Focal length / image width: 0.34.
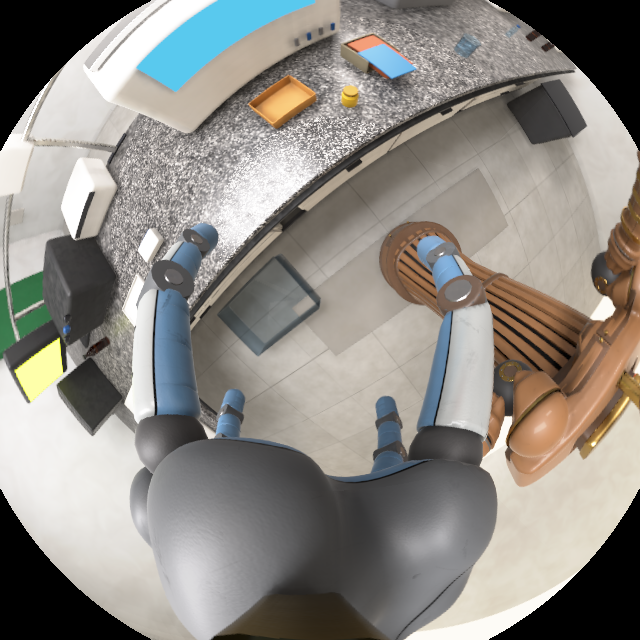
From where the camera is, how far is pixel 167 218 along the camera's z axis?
0.726 meters

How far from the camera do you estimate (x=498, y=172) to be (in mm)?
1167

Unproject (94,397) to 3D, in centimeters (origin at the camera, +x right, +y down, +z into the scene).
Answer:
(-186.3, 64.0, 101.6)

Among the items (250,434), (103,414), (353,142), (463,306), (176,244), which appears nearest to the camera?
(463,306)

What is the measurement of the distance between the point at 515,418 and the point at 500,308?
579mm

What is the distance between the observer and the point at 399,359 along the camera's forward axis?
196.4 cm

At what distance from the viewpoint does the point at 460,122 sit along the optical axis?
3.392ft

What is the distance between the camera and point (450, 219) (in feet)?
4.647

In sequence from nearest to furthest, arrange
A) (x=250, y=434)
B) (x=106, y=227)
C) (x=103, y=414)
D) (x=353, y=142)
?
(x=353, y=142) < (x=106, y=227) < (x=103, y=414) < (x=250, y=434)

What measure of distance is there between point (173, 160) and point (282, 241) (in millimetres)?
1057

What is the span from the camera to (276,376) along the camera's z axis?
6.993 ft

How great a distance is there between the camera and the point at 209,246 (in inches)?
4.32

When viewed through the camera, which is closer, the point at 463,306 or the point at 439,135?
the point at 463,306

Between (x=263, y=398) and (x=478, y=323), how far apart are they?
2479mm

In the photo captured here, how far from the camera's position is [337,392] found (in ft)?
7.100

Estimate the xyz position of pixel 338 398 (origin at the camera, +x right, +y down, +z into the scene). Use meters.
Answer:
(0.196, 0.830, 2.198)

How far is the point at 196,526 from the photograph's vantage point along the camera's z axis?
0.053ft

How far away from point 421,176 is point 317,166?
1198 mm

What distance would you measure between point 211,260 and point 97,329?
50.32 inches

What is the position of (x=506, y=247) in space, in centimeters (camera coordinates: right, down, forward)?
(175.5, -68.2, 143.8)

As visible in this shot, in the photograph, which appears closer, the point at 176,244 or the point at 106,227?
the point at 176,244

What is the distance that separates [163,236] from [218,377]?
1830 millimetres

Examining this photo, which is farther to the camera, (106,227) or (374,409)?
(374,409)
